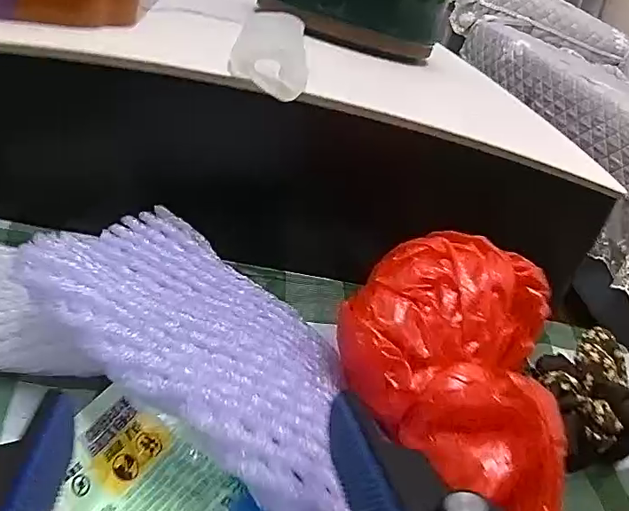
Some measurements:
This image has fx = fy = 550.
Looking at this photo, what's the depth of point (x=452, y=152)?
25.7 cm
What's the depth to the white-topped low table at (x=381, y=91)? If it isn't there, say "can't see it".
27.6 cm
